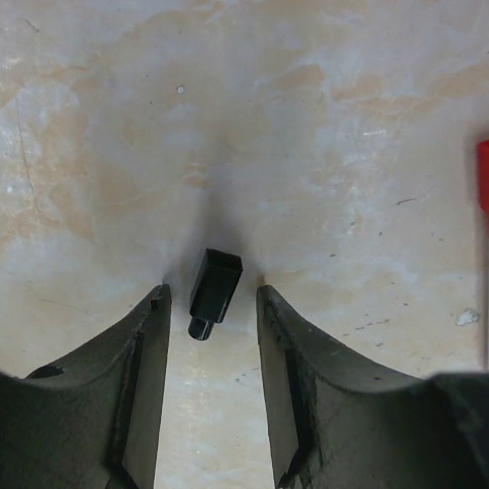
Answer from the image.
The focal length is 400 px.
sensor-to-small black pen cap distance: 14.2 cm
